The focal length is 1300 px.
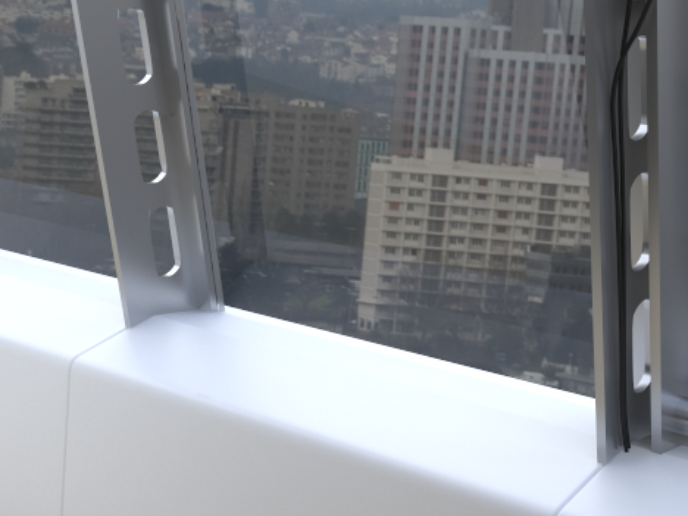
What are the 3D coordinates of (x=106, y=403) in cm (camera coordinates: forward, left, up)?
(358, 66, -40)

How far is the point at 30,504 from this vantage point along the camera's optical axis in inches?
150

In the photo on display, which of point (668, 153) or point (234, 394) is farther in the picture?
point (234, 394)

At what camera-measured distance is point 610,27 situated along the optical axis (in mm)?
2587

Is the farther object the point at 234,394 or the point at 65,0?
the point at 65,0

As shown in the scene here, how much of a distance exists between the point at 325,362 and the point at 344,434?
1.26ft

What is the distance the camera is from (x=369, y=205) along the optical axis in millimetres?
3473

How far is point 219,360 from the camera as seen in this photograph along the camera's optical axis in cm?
356

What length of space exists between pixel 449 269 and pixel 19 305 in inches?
57.6

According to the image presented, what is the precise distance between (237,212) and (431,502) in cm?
122

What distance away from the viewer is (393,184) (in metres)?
3.40

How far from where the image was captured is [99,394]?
3597 mm

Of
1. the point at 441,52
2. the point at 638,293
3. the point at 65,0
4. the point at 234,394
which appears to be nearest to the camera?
the point at 638,293

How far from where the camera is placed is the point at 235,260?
3883 mm

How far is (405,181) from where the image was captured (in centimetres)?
337

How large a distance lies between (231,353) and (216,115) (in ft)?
2.25

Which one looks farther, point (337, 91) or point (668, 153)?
point (337, 91)

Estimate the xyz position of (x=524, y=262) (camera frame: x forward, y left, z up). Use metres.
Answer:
(3.23, -0.44, -0.01)

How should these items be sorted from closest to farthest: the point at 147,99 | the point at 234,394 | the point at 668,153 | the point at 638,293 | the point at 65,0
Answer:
the point at 668,153 → the point at 638,293 → the point at 234,394 → the point at 147,99 → the point at 65,0

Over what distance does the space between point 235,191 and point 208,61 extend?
0.39 m

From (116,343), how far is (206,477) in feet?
1.88

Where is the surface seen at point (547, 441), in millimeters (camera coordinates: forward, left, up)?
(3004, -462, -418)

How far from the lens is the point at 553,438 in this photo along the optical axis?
3013 millimetres
